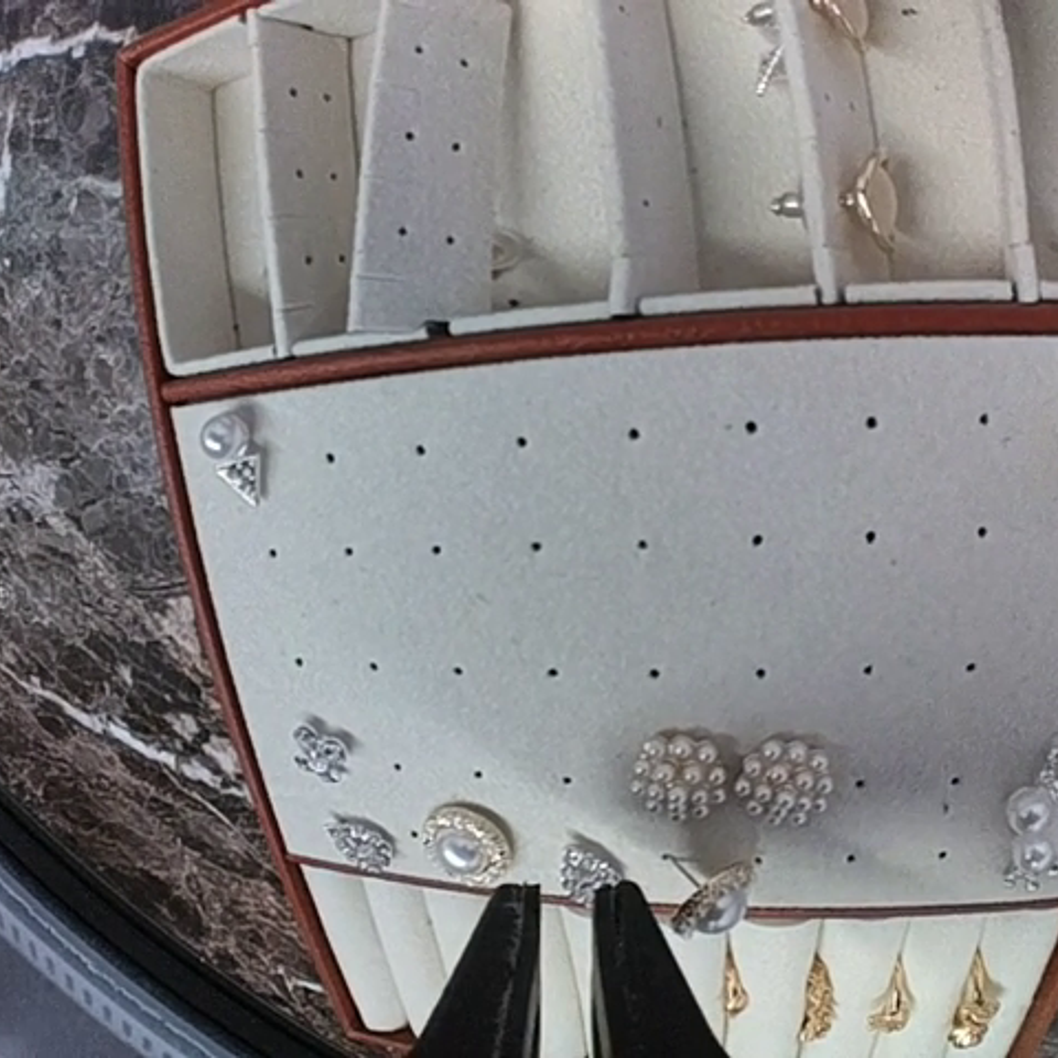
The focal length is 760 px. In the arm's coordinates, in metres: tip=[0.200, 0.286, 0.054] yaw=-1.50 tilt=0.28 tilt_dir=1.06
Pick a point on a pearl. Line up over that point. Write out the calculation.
Pearl: pixel (1032, 805)
Going straight down, the gripper lands at: (595, 829)
Offset right in the image: about 0.064 m
Offset up in the image: about 0.013 m
Image right, in the arm's axes = (cos(yaw), sin(yaw)) = (cos(-1.50), sin(-1.50)) = (0.071, -0.997)
Image up, in the arm's axes = (-sin(yaw), cos(yaw)) = (0.997, 0.071)
Move = offset right * image right + offset up * image up = 0.064 * (0.071, -0.997) + 0.013 * (0.997, 0.071) = (0.018, -0.063) m
New position = tip + move = (0.200, 0.286) + (0.018, -0.063) = (0.218, 0.223) m
Length of the move = sqrt(0.018^2 + (-0.063)^2) = 0.066 m
Already lined up (within 0.02 m)? 0.066 >= 0.02, so no
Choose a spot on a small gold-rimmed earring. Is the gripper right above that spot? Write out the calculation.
Small gold-rimmed earring: pixel (977, 1008)
Going straight down, the gripper lands at: (595, 829)
Offset right in the image: about 0.072 m
Offset up in the image: about -0.039 m
Image right, in the arm's axes = (cos(yaw), sin(yaw)) = (cos(-1.50), sin(-1.50)) = (0.071, -0.997)
Image up, in the arm's axes = (-sin(yaw), cos(yaw)) = (0.997, 0.071)
Move = offset right * image right + offset up * image up = 0.072 * (0.071, -0.997) + (-0.039) * (0.997, 0.071) = (-0.034, -0.075) m
New position = tip + move = (0.200, 0.286) + (-0.034, -0.075) = (0.166, 0.211) m
Length of the move = sqrt((-0.034)^2 + (-0.075)^2) = 0.082 m
Lined up (within 0.02 m)? 0.082 >= 0.02, so no
